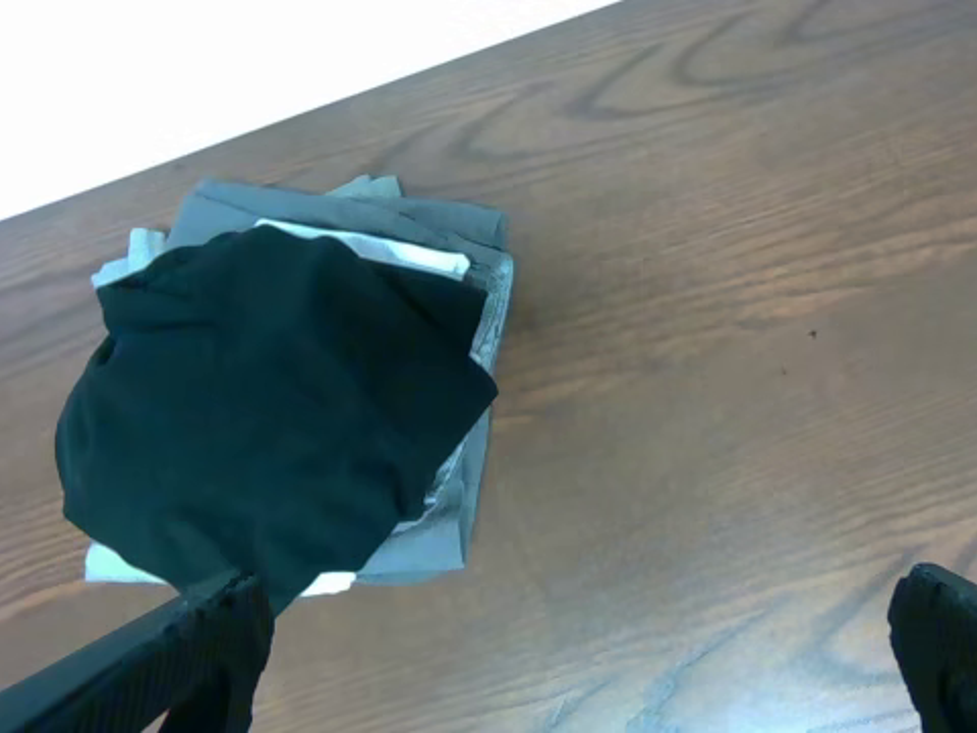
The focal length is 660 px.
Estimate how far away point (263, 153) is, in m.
0.589
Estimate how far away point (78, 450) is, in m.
0.316
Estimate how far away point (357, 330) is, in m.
0.346
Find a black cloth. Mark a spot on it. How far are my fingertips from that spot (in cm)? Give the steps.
Where the fingertips would meet: at (576, 600), depth ~ 9.5 cm
Black cloth: at (281, 393), depth ~ 32.5 cm
Ahead = object depth - fingertip depth = 32.5 - 9.5 = 23.0 cm
Right of the fingertips ~ -14.7 cm
Down from the fingertips ~ -2.0 cm
Total distance = sqrt(ahead**2 + right**2 + down**2) = sqrt(23.0**2 + (-14.7)**2 + (-2.0)**2) = 27.4 cm
